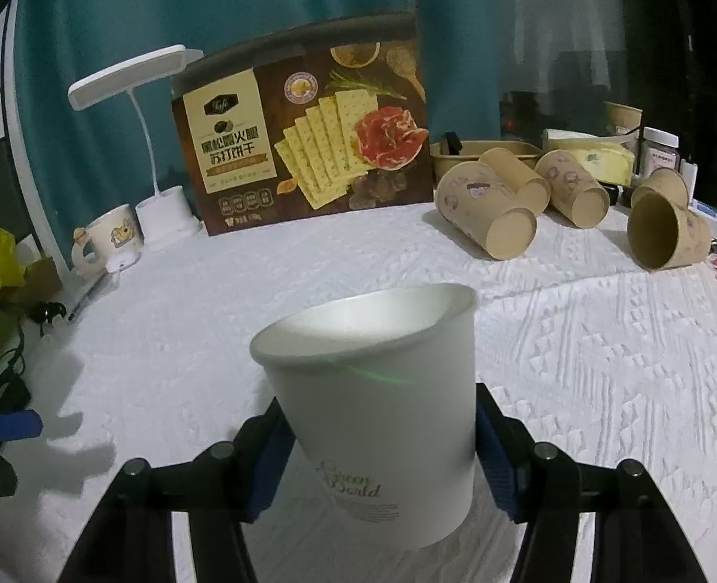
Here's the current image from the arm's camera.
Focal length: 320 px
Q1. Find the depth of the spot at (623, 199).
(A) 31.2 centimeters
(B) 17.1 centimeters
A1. A

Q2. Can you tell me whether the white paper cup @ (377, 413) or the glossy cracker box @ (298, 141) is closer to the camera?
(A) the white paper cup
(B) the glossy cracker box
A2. A

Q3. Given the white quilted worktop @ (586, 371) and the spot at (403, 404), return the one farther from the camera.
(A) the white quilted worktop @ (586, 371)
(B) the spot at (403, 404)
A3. A

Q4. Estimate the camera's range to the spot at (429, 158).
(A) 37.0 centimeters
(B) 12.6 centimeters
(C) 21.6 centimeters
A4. A

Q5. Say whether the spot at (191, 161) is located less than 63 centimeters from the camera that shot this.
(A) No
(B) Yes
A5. B

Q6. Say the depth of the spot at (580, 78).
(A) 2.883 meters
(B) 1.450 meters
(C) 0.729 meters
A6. C

